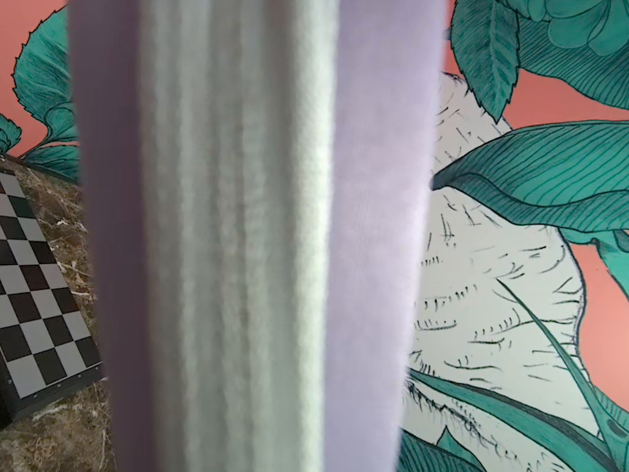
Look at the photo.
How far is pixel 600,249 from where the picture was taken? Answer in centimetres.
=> Maybe 66.2 centimetres.
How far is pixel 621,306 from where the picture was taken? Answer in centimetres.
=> Maybe 65.1 centimetres.
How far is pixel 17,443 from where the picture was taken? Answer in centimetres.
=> Maybe 34.5 centimetres.
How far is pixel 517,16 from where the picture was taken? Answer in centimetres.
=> Maybe 72.6 centimetres.
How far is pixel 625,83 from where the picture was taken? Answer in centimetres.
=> Maybe 68.3 centimetres.
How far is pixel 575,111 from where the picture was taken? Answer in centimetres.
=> Maybe 68.9 centimetres.
